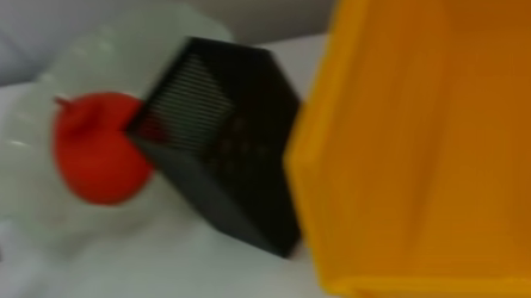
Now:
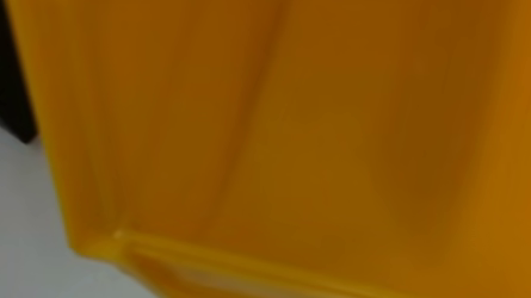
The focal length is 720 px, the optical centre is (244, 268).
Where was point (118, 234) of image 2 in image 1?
[347, 279]
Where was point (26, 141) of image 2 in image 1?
[285, 256]
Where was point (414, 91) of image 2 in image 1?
[523, 181]
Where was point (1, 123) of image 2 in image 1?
[272, 249]
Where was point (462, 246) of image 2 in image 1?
out of view
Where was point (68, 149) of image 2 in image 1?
[318, 235]
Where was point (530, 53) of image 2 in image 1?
out of view
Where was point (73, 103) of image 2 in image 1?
[318, 212]
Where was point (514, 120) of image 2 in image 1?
out of view
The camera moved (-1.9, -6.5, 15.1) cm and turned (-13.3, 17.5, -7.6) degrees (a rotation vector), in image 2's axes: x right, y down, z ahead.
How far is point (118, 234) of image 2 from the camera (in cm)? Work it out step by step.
Match in image 1: (347, 279)
Lens distortion: small
Corrected for the turn = (347, 279) rotated by (13.3, -17.5, 7.6) degrees = (134, 107)
Parallax in y = 107 − 234 = -127 px
Pixels from centre = 107 − 268 = -161 px
Depth = (focal length × move down − pixels from centre × move ahead) / parallax = (720 × (-6.5) − (-161) × 15.1) / (-127) = (-4680 − (-2431.1)) / (-127) = -2248.9 / (-127) = 17.7 cm
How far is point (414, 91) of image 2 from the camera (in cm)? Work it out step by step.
Match in image 1: (523, 181)
Lens distortion: small
Corrected for the turn = (523, 181) rotated by (13.3, -17.5, 7.6) degrees = (317, 39)
Parallax in x = 317 − 414 = -97 px
Pixels from centre = 317 − 244 = 73 px
Depth = (focal length × move right − pixels from centre × move ahead) / parallax = (720 × (-1.9) − 73 × 15.1) / (-97) = (-1368 − 1102.3) / (-97) = -2470.3 / (-97) = 25.5 cm
